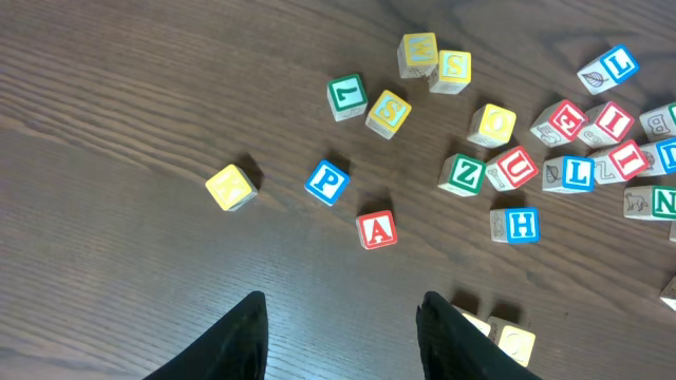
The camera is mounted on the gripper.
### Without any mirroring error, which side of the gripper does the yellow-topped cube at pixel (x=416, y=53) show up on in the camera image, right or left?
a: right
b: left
a: right

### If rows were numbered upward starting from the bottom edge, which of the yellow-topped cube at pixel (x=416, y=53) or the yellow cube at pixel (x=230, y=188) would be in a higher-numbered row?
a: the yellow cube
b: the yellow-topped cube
b: the yellow-topped cube

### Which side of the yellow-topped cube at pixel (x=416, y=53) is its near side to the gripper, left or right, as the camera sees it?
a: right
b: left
b: left

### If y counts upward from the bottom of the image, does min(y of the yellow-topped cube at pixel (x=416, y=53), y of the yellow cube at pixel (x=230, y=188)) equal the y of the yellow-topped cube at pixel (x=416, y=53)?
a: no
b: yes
a: no

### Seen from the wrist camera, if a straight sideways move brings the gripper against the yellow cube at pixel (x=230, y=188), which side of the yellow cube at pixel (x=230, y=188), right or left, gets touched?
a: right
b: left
a: right

